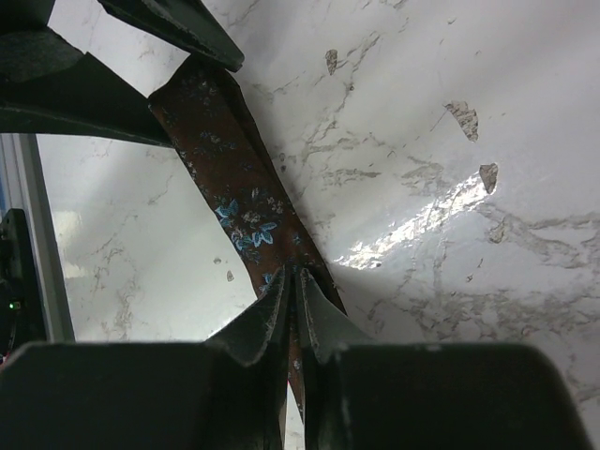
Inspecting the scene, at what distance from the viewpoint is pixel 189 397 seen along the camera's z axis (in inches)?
1.38

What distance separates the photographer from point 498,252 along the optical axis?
114 mm

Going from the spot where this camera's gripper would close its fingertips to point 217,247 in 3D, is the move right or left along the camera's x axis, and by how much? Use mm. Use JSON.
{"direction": "left", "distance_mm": 40}

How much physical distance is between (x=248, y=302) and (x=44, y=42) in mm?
150

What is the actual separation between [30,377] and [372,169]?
0.409 ft

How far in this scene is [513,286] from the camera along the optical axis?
111 millimetres

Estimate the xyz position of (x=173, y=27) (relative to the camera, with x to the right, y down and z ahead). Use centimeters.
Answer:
(-4.6, -7.3, 13.3)

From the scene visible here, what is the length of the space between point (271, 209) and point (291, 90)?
56 millimetres

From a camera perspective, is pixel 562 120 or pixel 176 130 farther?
pixel 176 130

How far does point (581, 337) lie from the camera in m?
0.101

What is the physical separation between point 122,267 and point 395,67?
0.687 feet

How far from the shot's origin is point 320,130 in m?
0.155

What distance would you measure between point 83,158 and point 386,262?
26.1cm

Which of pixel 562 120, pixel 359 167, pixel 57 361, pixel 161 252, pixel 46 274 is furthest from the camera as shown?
pixel 46 274

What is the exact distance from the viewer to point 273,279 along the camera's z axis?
0.427 ft

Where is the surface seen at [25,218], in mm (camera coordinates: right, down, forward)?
(-265, -7, 353)

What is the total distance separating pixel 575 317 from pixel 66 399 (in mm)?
121

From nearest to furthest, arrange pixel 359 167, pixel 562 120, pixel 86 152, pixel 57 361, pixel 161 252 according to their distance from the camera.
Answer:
pixel 57 361, pixel 562 120, pixel 359 167, pixel 161 252, pixel 86 152

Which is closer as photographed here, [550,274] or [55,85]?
[550,274]

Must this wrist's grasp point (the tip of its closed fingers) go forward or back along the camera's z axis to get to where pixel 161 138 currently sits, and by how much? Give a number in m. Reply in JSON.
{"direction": "forward", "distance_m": 0.028}

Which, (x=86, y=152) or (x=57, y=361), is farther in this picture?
(x=86, y=152)

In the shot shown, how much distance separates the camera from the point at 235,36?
0.188 metres

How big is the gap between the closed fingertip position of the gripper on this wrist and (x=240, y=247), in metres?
0.026

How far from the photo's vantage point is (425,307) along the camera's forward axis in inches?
4.98

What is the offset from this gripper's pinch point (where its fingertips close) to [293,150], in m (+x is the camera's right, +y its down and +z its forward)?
(0.000, -0.054, 0.014)

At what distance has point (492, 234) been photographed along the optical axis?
115 millimetres

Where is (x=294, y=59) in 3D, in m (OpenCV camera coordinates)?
(-0.002, -0.075, 0.165)
